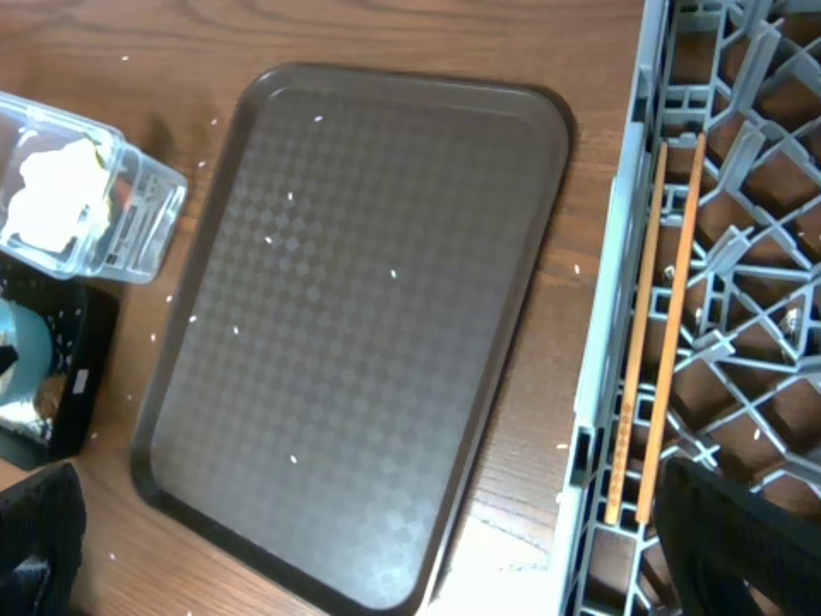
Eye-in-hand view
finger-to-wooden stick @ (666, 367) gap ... 11 in
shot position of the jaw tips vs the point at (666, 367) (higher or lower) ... lower
